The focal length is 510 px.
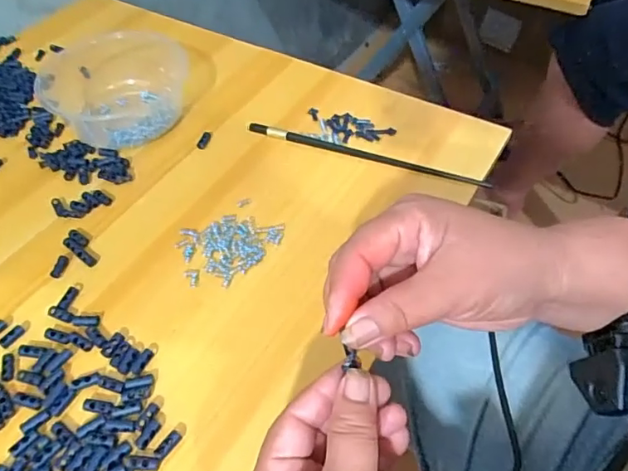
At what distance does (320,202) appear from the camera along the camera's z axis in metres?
0.442

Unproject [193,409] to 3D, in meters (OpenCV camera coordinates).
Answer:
(-0.078, 0.113, 0.326)

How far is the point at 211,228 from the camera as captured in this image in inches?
16.32

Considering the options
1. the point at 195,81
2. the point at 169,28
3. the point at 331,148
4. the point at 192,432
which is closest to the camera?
the point at 192,432

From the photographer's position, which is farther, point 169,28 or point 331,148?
point 169,28

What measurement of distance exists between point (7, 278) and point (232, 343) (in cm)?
18.9

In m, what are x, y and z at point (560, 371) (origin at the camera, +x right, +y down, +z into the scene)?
(0.189, 0.104, 0.397)

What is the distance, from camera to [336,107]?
51.4cm

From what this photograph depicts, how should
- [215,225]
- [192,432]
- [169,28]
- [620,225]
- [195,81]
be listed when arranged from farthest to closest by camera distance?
[169,28] > [195,81] > [215,225] > [192,432] > [620,225]

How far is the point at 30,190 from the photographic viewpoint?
0.445 meters

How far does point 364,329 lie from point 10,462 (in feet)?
0.773

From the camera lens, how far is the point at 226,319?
0.366 m

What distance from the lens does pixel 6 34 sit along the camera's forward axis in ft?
1.921

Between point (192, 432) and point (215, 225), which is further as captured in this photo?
point (215, 225)

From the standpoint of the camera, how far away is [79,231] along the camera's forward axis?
414 millimetres

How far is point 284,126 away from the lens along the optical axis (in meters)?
0.503

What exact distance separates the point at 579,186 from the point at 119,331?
3.247 ft

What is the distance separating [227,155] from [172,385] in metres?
0.228

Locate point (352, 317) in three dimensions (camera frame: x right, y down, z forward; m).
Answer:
(0.018, 0.039, 0.244)

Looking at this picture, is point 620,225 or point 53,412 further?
point 53,412

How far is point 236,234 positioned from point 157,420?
0.156 metres

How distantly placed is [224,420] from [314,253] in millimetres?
148

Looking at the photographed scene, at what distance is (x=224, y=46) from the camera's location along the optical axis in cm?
59.2
